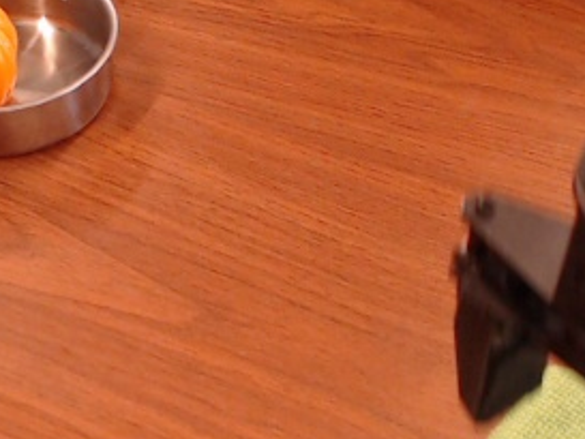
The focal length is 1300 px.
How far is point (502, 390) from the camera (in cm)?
36.4
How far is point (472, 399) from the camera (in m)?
0.366
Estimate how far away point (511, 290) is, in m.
0.337
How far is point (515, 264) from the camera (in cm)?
32.6
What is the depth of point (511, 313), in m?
0.336
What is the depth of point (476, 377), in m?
0.357
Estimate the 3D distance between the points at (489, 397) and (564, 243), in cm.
5.5
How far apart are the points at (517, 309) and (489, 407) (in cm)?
4.1
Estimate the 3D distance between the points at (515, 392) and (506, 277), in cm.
5.0
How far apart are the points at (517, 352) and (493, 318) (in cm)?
2.4
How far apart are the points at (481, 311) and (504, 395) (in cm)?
4.1
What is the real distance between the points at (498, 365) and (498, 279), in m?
0.026
